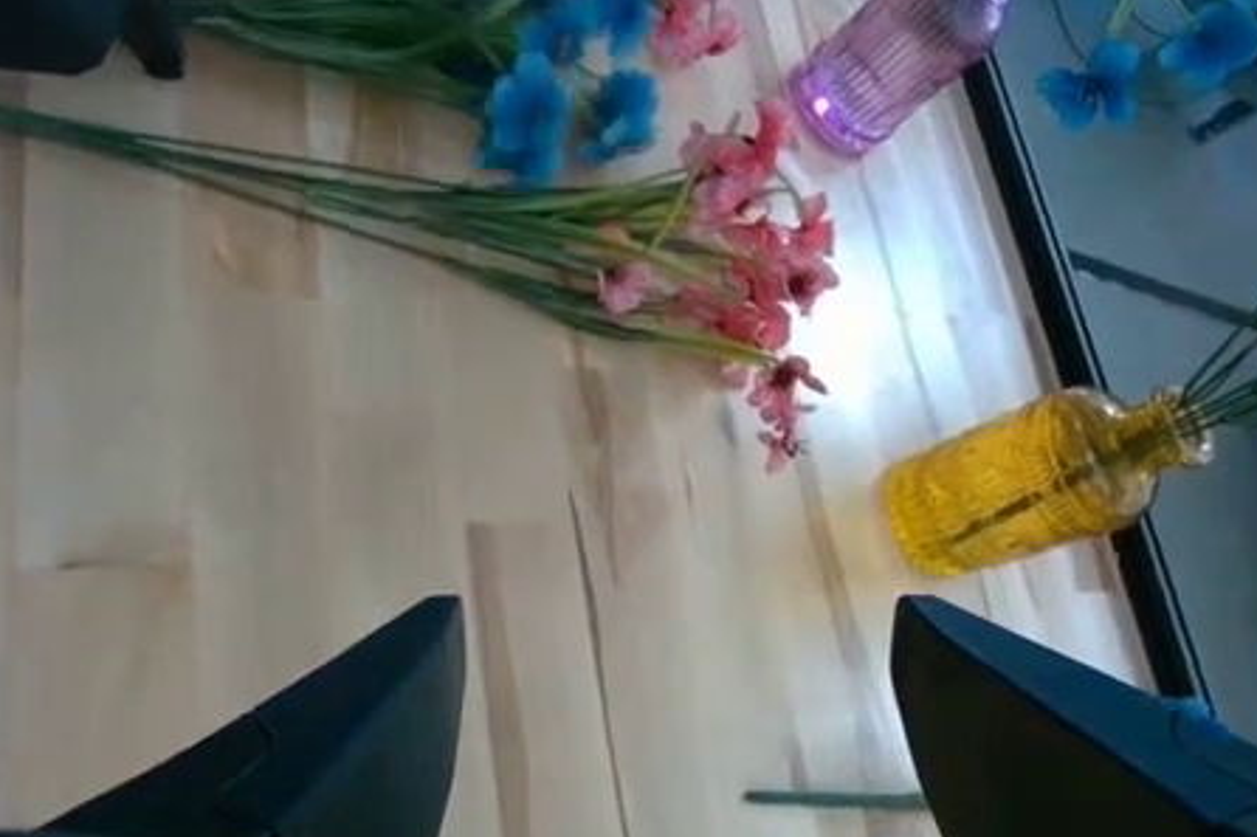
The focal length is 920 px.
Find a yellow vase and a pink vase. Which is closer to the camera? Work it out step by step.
Yellow vase: pixel (1044, 480), depth ~ 37.9 cm
Pink vase: pixel (917, 32), depth ~ 45.5 cm
Compare the depths: 37.9 < 45.5
Answer: yellow vase
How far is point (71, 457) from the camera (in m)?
0.257
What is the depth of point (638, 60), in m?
0.448
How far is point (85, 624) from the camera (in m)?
0.246
